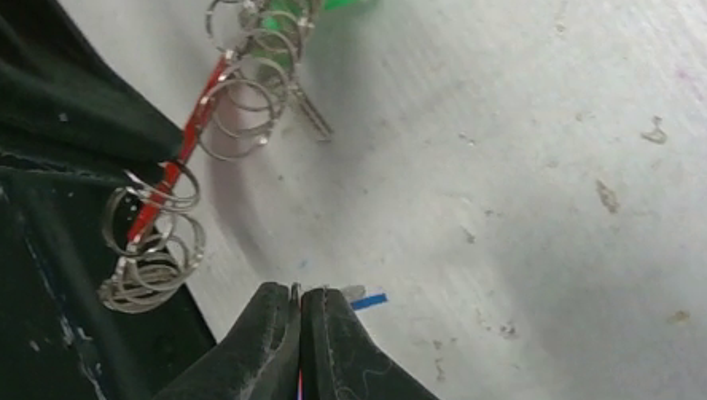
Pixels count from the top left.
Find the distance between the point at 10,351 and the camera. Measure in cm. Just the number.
32.2
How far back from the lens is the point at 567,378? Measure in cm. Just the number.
22.9
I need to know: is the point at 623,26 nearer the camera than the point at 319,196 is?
Yes.
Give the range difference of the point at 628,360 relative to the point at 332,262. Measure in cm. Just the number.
-3.7
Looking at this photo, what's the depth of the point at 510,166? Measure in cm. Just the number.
23.3
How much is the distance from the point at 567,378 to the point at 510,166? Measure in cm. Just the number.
7.2
